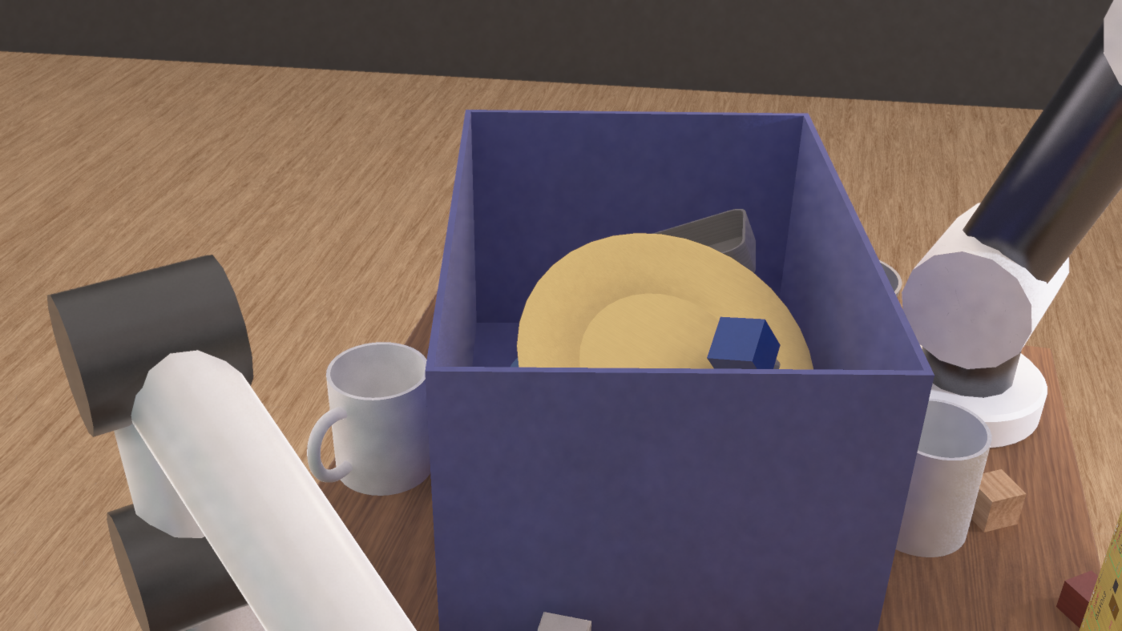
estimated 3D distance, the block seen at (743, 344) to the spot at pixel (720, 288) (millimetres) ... 95
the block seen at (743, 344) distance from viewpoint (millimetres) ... 839
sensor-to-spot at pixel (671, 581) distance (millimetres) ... 785
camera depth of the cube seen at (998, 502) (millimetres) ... 892
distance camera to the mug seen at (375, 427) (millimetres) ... 895
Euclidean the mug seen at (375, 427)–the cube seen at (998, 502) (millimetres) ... 474
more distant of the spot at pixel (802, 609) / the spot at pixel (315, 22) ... spot at pixel (315, 22)
